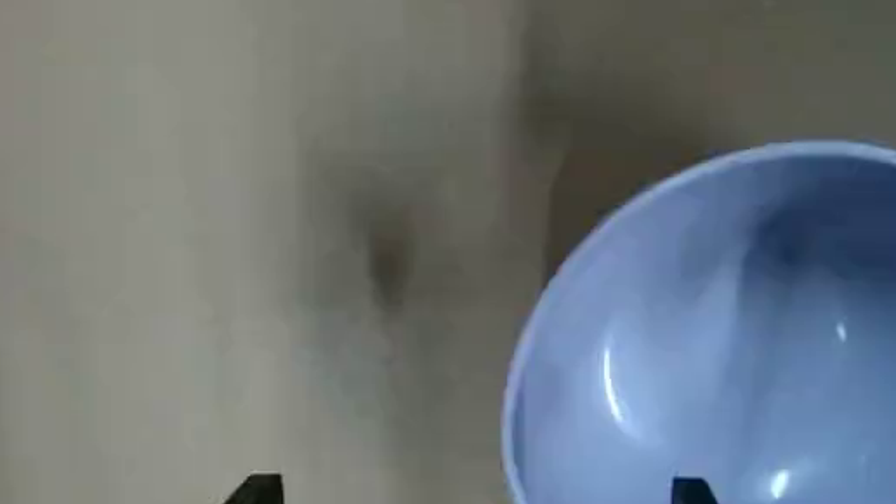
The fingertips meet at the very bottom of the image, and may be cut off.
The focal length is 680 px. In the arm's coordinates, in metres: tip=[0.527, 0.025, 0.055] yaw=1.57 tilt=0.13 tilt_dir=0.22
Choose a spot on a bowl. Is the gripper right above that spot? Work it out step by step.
Bowl: pixel (816, 329)
Going straight down, the gripper lands at: (488, 382)
Error right in the picture ≈ 0.098 m
Error up in the picture ≈ 0.021 m
Picture right, in the arm's axes = (cos(yaw), sin(yaw)) = (cos(1.57), sin(1.57)) = (0.001, 1.000)
Picture up, in the arm's axes = (-sin(yaw), cos(yaw)) = (-1.000, 0.001)
Move = error right × picture right + error up × picture up = 0.098 × (0.001, 1.000) + 0.021 × (-1.000, 0.001) = (-0.021, 0.098) m
New position = tip + move = (0.527, 0.025) + (-0.021, 0.098) = (0.506, 0.123) m
Distance to move = √((-0.021)² + 0.098²) = 0.100 m
Lined up (within 0.02 m)? 0.100 ≥ 0.02, so no
